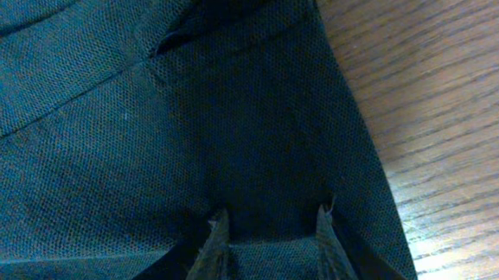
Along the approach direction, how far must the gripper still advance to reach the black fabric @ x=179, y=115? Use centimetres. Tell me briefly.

That'd be 0.7 centimetres.

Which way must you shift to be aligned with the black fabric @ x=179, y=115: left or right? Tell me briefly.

Going by the photo, left.

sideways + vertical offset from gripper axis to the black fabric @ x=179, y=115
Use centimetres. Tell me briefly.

Move the gripper 2.9 centimetres left and 3.8 centimetres up.

